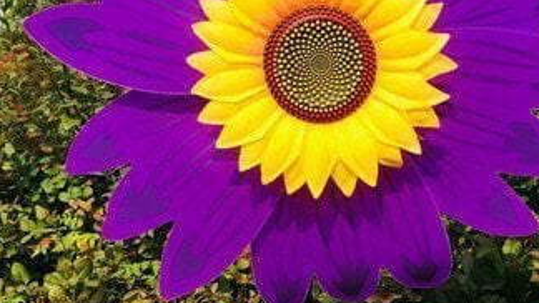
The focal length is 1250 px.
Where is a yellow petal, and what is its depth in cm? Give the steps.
Position in the image: (410, 50)
Endpoints: (378, 52), (445, 44)
Size in the image = sqrt((445 - 378)**2 + (52 - 44)**2) = 67 px
Real size ~ 4.1 cm
Depth = focal length * real size / size in the image = 1250 * 4.1 / 67 = 76.5 cm
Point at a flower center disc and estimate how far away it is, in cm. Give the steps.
Position in the image: (320, 64)
Endpoints: (310, 9), (330, 120)
Size in the image = sqrt((330 - 310)**2 + (120 - 9)**2) = 113 px
Real size ~ 7.1 cm
Depth = focal length * real size / size in the image = 1250 * 7.1 / 113 = 78.5 cm
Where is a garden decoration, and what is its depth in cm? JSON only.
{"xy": [318, 45], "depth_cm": 77.6}
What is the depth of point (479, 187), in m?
0.809
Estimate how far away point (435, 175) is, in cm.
81.1
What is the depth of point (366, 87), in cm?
78.2
